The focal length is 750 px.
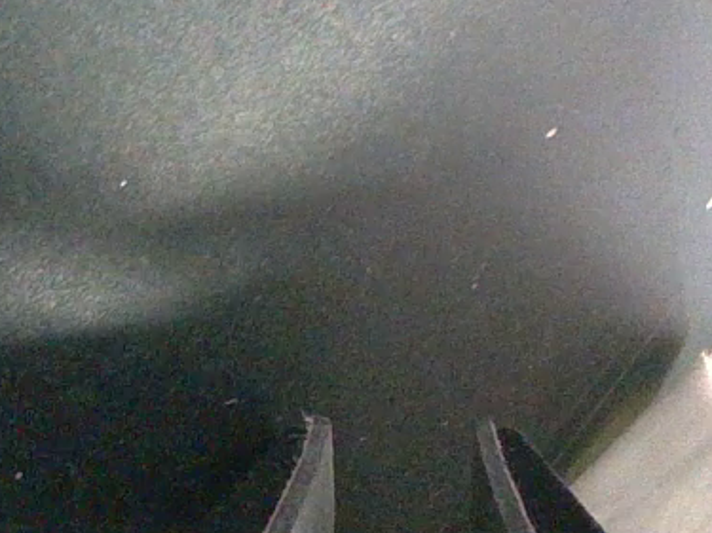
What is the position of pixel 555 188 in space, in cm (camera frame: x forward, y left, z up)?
(11.9, -3.3, 1.3)

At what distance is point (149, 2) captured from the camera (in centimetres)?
6.2

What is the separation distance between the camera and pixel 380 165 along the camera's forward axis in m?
0.09

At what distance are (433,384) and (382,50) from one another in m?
0.06

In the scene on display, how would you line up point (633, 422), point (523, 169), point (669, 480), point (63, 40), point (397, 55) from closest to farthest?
point (63, 40), point (397, 55), point (523, 169), point (669, 480), point (633, 422)

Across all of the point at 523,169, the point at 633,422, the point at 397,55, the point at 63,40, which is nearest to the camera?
the point at 63,40

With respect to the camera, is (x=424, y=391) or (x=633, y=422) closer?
(x=424, y=391)

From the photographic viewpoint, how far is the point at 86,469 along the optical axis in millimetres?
78

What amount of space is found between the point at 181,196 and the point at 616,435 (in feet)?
0.48

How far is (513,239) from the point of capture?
0.381 ft

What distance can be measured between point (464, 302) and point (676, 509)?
7.7 centimetres

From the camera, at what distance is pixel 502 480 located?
0.08 meters

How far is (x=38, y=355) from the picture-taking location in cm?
6.9

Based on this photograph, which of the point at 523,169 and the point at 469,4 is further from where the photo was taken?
the point at 523,169

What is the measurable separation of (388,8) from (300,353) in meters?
0.04

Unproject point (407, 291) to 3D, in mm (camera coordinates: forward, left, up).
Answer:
(103, -7, -3)

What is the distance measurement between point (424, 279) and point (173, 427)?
39mm

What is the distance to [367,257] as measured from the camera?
9.4 centimetres

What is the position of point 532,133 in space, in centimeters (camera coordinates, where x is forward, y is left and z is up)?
(10.8, -2.6, 2.0)

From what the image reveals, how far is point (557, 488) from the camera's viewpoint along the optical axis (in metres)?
0.07

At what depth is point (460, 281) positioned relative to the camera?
0.363 feet

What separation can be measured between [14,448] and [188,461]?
0.069ft

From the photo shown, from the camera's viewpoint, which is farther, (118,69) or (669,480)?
(669,480)
